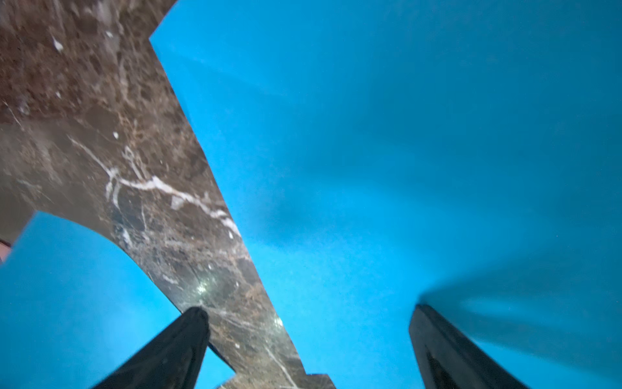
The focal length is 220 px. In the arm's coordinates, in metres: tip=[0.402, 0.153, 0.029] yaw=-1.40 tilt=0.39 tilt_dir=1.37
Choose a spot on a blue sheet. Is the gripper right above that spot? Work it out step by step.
Blue sheet: at (409, 134)
Going straight down, the gripper lands at: (322, 291)
Error right in the image ≈ 0.031 m
Error up in the image ≈ 0.073 m
Image right, in the arm's axes = (cos(yaw), sin(yaw)) = (cos(-1.40), sin(-1.40)) = (0.170, -0.985)
Image up, in the arm's axes = (-sin(yaw), cos(yaw)) = (0.985, 0.170)
Move = error right × image right + error up × image up = 0.031 × (0.170, -0.985) + 0.073 × (0.985, 0.170) = (0.077, -0.018) m
Goal = tip + move = (0.402, 0.153) + (0.077, -0.018) = (0.479, 0.135) m
Length of the move = √(0.077² + (-0.018)²) = 0.079 m
Lined up (within 0.02 m)? 0.079 ≥ 0.02, so no
